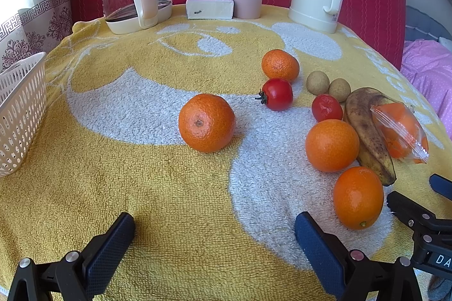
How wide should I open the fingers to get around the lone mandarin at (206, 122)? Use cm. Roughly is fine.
The lone mandarin at (206, 122): about 4 cm.

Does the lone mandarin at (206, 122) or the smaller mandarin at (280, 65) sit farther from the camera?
The smaller mandarin is deeper.

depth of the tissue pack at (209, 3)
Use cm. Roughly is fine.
29 cm from the camera.

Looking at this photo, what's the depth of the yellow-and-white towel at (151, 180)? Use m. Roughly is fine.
About 0.13 m.

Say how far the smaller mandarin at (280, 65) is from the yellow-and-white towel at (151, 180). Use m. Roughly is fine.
Straight line: 0.15 m.

